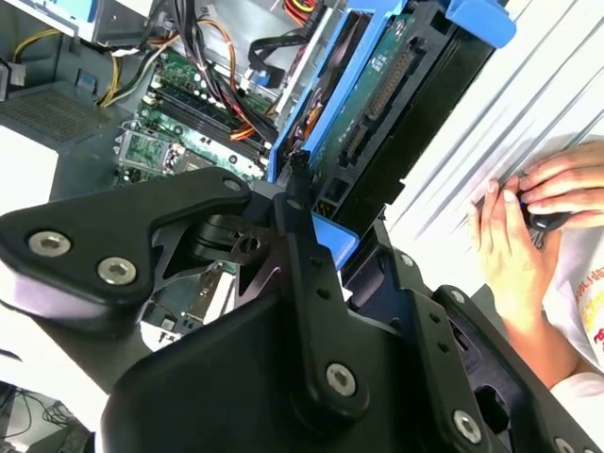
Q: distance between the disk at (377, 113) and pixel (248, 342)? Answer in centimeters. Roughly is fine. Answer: About 8 cm.
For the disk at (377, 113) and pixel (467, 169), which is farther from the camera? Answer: Pixel (467, 169).
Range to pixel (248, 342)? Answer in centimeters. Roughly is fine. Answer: About 7 cm.
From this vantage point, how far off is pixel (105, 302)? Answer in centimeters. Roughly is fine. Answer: About 6 cm.
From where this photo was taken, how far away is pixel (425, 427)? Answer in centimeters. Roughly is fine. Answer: About 7 cm.
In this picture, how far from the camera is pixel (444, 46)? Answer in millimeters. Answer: About 105 mm.
